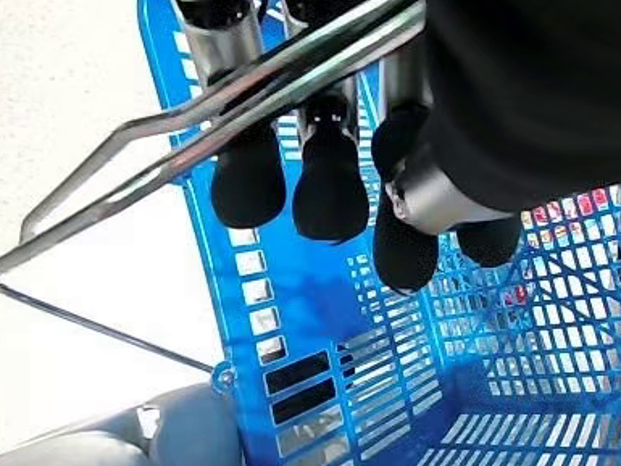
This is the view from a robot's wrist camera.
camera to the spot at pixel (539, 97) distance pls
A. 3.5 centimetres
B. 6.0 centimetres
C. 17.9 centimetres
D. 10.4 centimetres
B

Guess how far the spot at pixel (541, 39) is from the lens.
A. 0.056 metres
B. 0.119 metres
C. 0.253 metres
A

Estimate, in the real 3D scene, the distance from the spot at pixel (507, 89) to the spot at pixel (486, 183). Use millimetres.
21 millimetres

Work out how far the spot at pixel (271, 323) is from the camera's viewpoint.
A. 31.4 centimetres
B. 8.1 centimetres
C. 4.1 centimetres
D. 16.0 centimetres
A

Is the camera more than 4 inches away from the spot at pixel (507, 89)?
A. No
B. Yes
A

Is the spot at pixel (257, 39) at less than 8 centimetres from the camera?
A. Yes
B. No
B

